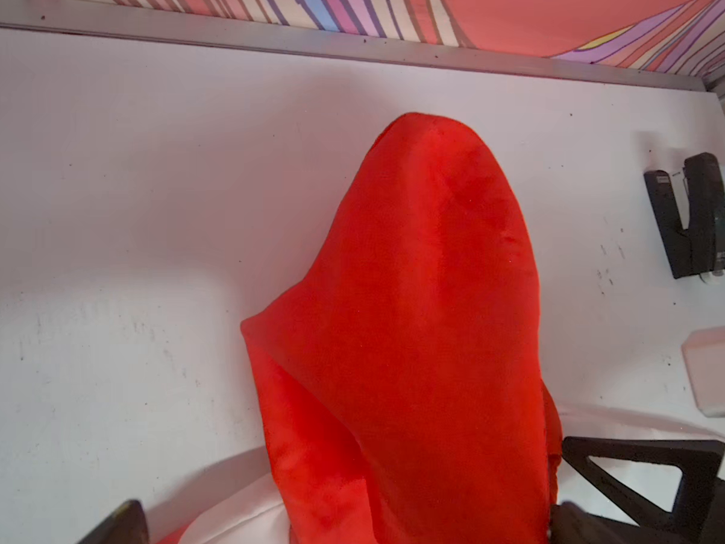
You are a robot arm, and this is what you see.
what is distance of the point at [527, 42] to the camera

Roughly 16.0 inches from the viewpoint.

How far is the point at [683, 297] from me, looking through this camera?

It's 15.8 inches away.

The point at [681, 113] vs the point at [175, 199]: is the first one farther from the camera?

Yes

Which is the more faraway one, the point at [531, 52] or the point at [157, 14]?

It's the point at [531, 52].

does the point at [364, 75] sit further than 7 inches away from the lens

Yes

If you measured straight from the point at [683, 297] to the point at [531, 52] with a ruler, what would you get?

Close to 10.4 inches.

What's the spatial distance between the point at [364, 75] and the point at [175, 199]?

Close to 6.4 inches.

